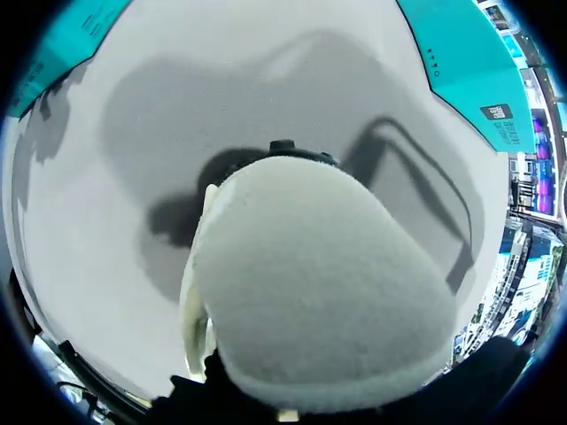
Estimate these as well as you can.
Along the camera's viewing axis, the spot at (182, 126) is one hundred nine millimetres out.
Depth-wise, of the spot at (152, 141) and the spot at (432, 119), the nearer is the spot at (152, 141).
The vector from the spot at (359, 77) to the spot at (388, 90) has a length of thirty-five millimetres.
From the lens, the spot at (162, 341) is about one hundred twenty-four millimetres away.
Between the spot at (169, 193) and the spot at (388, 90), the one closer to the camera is the spot at (169, 193).
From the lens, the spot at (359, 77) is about one hundred thirty-two millimetres away.
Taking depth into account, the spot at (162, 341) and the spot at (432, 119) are three hundred ninety-two millimetres apart.
